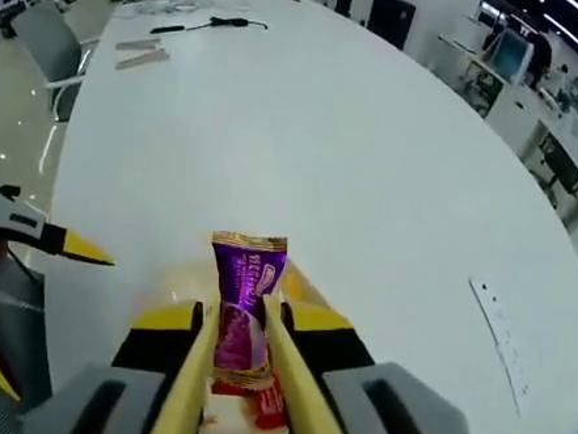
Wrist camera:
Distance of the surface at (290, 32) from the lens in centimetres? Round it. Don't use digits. eighty-four centimetres
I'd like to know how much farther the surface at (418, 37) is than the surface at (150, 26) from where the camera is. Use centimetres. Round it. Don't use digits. one hundred thirty-one centimetres
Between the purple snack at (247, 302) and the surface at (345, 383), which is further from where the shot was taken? the purple snack at (247, 302)
